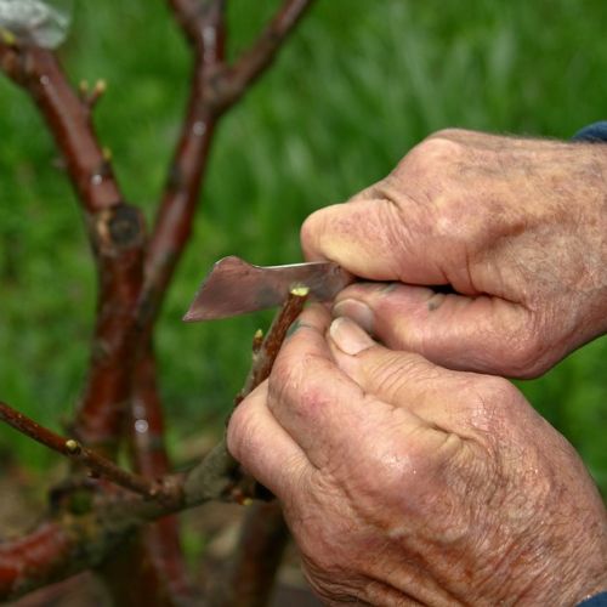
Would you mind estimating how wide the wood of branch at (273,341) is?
0.9 centimeters.
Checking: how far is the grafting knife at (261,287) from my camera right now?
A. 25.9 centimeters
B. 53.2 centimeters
B
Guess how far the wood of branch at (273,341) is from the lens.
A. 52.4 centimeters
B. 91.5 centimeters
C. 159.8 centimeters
A
